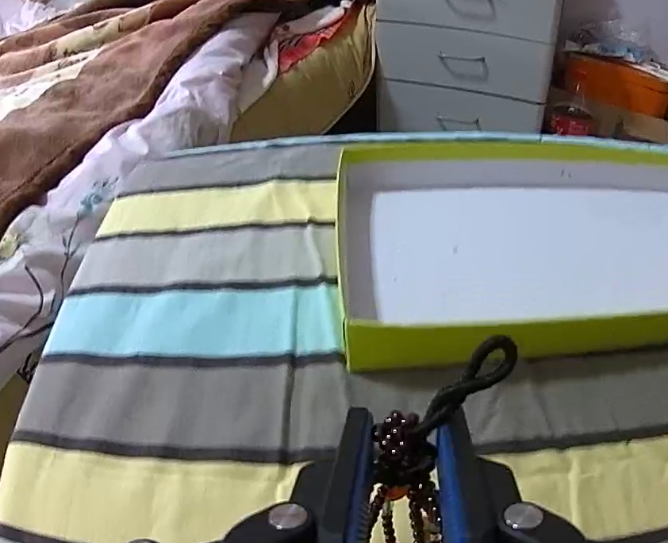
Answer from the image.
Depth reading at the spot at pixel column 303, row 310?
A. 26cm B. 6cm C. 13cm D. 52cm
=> A
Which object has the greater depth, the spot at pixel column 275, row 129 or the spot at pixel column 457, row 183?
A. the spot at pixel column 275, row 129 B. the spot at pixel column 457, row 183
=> A
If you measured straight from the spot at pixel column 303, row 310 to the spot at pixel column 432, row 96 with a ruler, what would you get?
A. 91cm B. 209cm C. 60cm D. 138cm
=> A
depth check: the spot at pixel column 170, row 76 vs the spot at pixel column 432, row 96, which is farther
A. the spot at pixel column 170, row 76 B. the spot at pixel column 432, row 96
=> B
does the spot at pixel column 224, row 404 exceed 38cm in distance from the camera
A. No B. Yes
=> A
